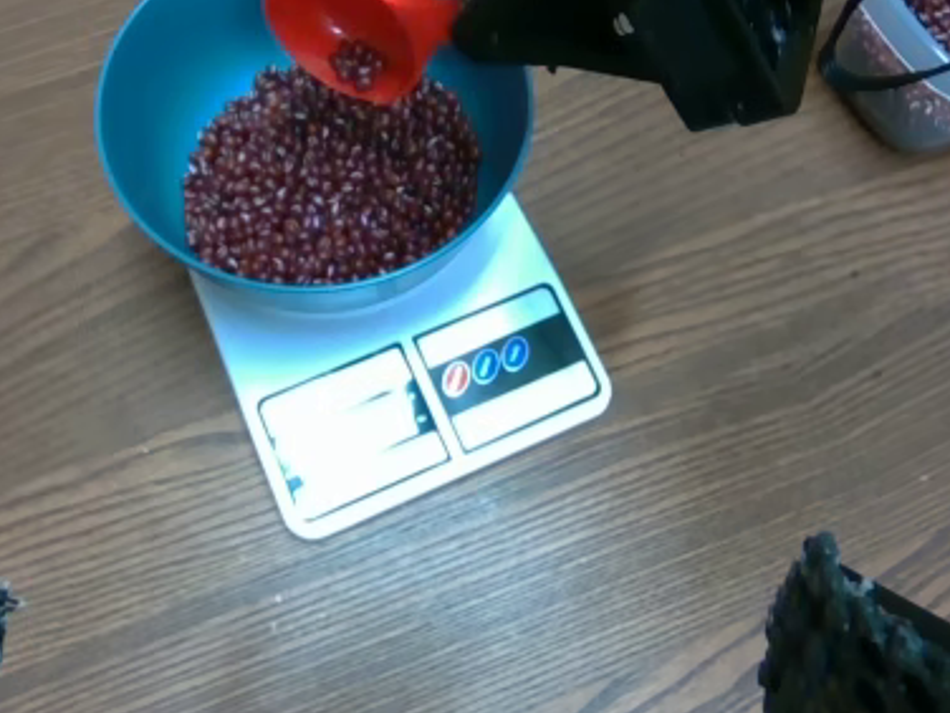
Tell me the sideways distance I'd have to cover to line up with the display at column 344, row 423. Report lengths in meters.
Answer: 0.024 m left
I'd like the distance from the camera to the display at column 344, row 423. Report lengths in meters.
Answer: 0.350 m
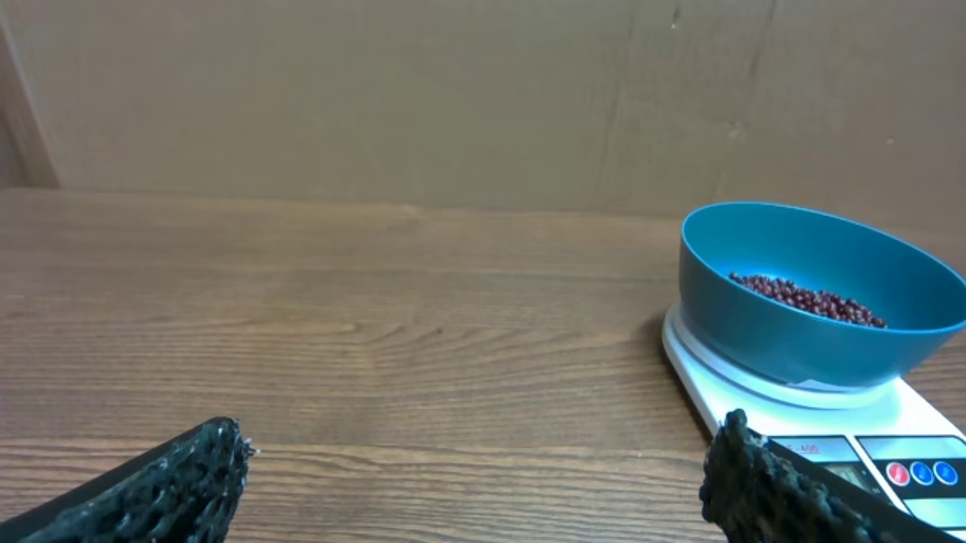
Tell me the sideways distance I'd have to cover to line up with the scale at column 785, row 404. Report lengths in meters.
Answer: 0.191 m right
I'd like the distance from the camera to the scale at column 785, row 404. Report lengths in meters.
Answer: 0.309 m
